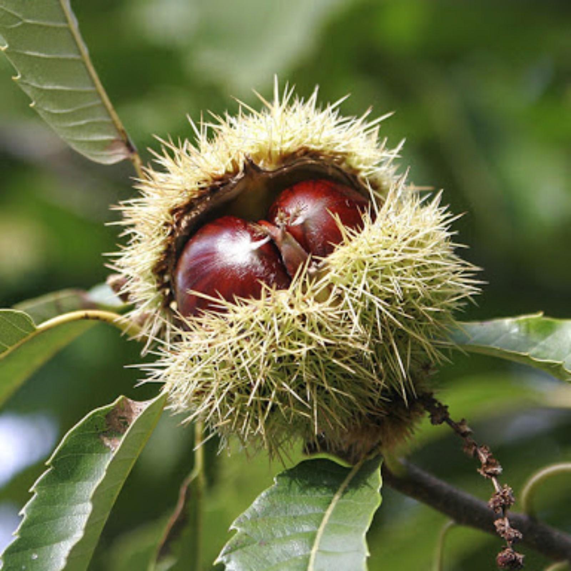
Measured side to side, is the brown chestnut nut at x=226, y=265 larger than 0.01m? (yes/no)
yes
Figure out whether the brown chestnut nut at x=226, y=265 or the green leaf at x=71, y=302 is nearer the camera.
the brown chestnut nut
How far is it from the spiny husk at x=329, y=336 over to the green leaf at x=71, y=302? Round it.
0.10m
